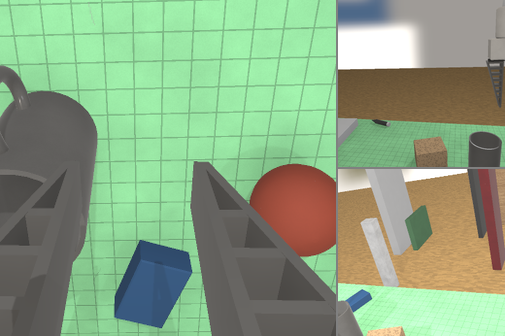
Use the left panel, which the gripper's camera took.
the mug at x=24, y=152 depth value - 211 millimeters
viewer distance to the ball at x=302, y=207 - 286 millimeters
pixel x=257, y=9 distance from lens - 270 millimeters
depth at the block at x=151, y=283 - 358 millimeters
